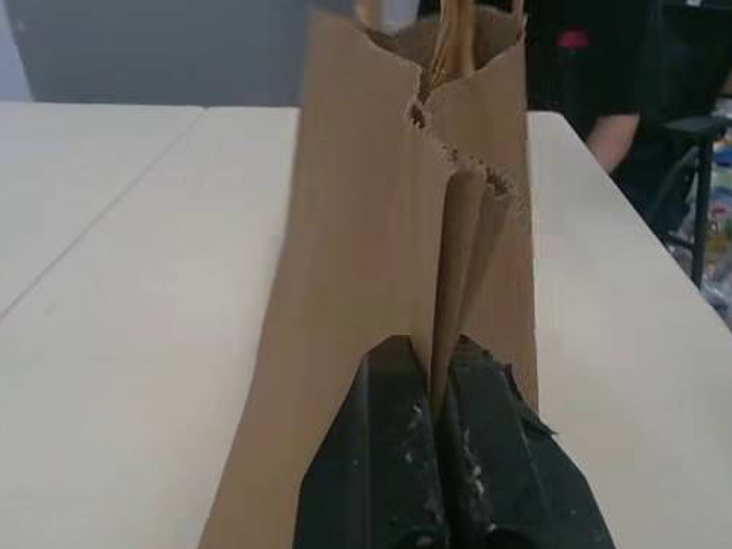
- Guess how far pixel <571, 142> is from the lens.
A. 204.5 cm B. 87.3 cm C. 57.1 cm D. 133.6 cm
- C.
- Determine the distance from pixel <453, 281> to pixel <582, 514>.
A. 1.5 cm B. 3.1 cm C. 6.3 cm D. 0.8 cm
- B.
- From where this photo was taken, how far away is pixel <490, 205>?
A. 1.2 cm B. 2.2 cm C. 4.1 cm D. 7.4 cm
- D.
- Report the depth value at pixel <582, 514>.
A. 8.7 cm B. 5.9 cm
- B.
- Identify whichever of pixel <70, 229> and pixel <453, 281> lies farther from the camera.
A. pixel <453, 281> B. pixel <70, 229>
- B.
